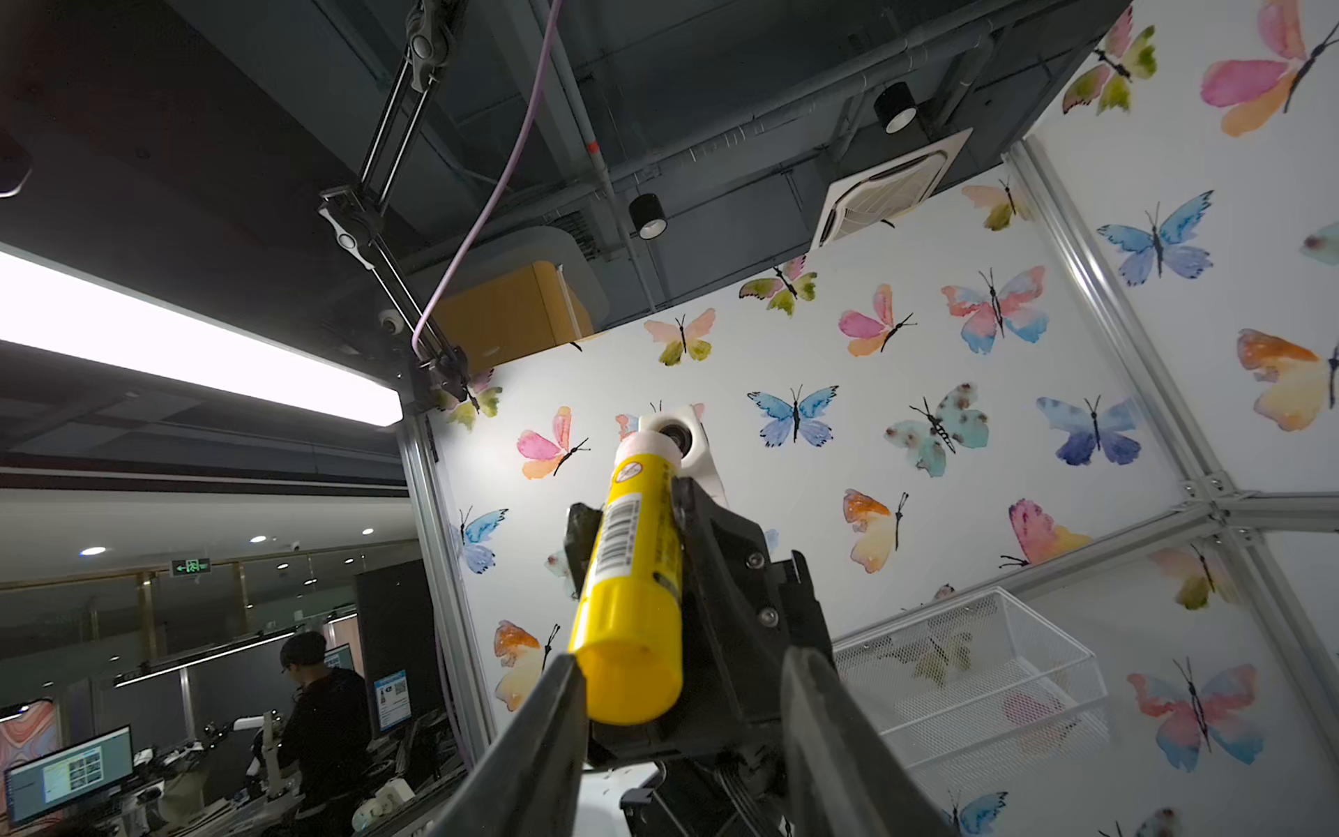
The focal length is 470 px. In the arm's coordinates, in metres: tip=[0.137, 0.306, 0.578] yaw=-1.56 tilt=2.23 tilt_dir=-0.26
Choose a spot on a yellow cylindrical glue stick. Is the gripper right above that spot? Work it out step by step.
Yellow cylindrical glue stick: pixel (625, 646)
Going straight down, the gripper lands at: (676, 682)
Gap right in the image ≈ -0.007 m
Gap up in the image ≈ -0.004 m
Image right, in the arm's axes = (cos(yaw), sin(yaw)) = (cos(-1.56), sin(-1.56)) = (0.011, -1.000)
Image up, in the arm's axes = (-sin(yaw), cos(yaw)) = (1.000, 0.011)
Move = gap right × image right + gap up × image up = -0.007 × (0.011, -1.000) + (-0.004) × (1.000, 0.011) = (-0.004, 0.007) m
Goal = tip + move = (0.137, 0.306) + (-0.004, 0.007) = (0.133, 0.313) m
Distance to move = √((-0.004)² + 0.007²) = 0.008 m
Lined up (within 0.02 m)? 0.008 < 0.02, so yes
